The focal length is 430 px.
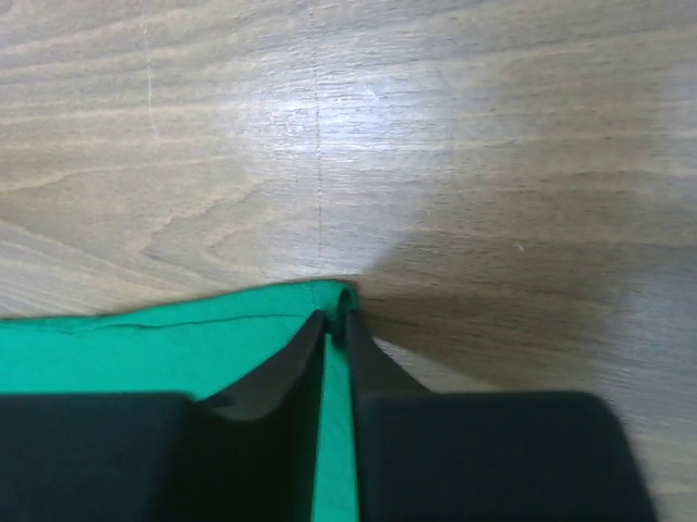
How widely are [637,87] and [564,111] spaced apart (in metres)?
0.015

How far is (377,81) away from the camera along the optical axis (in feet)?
0.399

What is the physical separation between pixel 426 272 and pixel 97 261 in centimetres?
16.7

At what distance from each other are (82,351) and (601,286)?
0.255 meters

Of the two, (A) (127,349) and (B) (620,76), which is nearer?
(B) (620,76)

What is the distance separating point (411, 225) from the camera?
5.18 inches

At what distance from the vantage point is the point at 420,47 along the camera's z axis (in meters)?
0.114

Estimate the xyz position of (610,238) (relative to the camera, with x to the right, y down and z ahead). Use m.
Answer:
(0.066, -0.006, 0.108)

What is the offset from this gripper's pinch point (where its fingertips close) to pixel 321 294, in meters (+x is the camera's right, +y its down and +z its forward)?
(-0.005, -0.009, 0.003)

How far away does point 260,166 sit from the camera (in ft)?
0.489

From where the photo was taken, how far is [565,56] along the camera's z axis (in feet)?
0.328

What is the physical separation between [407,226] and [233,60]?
0.079m

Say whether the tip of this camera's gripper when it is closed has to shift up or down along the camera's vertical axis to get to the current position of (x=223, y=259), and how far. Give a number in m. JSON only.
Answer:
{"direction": "up", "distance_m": 0.021}

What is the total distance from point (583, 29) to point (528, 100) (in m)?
0.018

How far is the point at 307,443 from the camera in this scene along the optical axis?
103 millimetres

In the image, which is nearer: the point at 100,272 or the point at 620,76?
the point at 620,76

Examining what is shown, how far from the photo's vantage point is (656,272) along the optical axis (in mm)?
106

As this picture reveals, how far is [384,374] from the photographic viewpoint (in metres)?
0.090

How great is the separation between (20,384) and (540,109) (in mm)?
357

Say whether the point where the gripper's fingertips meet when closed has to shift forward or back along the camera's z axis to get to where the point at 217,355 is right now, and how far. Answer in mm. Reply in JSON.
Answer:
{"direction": "forward", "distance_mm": 40}

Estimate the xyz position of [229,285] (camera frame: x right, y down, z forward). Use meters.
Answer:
(-0.049, 0.009, 0.175)

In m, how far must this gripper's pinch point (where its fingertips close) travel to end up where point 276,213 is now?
0.043

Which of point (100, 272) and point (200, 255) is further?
point (100, 272)

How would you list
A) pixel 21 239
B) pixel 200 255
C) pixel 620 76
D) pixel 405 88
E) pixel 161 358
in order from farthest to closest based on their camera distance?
pixel 21 239 > pixel 161 358 > pixel 200 255 > pixel 405 88 > pixel 620 76

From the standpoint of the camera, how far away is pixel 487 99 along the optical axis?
0.111m

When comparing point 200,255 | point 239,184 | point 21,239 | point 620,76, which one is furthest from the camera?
point 21,239

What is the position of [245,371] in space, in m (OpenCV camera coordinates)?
(-0.045, 0.046, 0.185)
